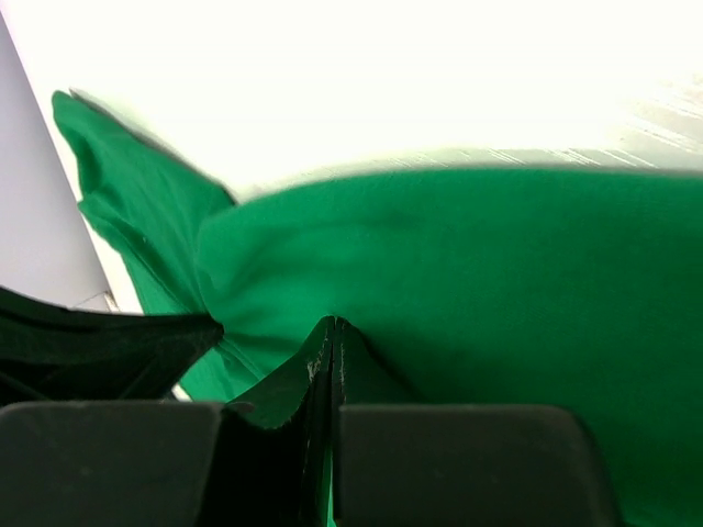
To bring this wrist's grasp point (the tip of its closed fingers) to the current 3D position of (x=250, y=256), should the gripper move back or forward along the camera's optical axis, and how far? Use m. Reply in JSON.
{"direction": "forward", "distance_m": 0.025}

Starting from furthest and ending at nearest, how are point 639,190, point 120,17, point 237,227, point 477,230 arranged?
1. point 120,17
2. point 237,227
3. point 477,230
4. point 639,190

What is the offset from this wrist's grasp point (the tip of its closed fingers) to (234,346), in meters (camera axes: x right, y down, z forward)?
(-0.060, 0.025, 0.089)

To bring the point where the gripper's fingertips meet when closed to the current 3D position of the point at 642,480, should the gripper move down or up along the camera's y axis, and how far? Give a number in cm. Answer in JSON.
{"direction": "down", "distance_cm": 2.3}

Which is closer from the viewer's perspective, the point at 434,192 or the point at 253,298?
the point at 434,192

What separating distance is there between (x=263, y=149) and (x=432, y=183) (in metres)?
0.07

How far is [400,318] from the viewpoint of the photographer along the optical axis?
121mm

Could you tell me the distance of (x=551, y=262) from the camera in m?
0.08

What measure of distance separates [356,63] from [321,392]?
75 mm

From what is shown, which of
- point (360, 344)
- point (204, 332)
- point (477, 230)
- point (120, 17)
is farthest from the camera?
point (204, 332)

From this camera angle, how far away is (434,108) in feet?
0.30

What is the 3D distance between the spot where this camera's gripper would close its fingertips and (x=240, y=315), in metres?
0.08

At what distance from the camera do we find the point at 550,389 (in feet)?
0.31

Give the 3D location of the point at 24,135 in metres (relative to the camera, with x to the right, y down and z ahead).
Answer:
(-0.402, -0.160, 0.525)

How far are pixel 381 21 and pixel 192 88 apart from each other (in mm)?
109

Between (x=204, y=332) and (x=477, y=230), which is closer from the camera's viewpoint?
(x=477, y=230)

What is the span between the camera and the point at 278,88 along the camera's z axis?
0.423 ft

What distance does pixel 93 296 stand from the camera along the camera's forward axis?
710 millimetres

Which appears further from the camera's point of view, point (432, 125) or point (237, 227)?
point (237, 227)

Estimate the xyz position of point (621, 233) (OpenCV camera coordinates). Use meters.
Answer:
(0.044, -0.005, 0.071)

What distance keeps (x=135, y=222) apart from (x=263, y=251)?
19.8 cm

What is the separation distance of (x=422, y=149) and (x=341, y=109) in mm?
27

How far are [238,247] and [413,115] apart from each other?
0.10 meters

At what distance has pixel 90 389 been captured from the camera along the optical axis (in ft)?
0.71

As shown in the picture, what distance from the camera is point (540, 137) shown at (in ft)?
0.25

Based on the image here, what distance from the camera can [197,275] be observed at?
0.23m

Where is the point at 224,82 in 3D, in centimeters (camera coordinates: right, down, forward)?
(-4.5, -6.5, 15.2)
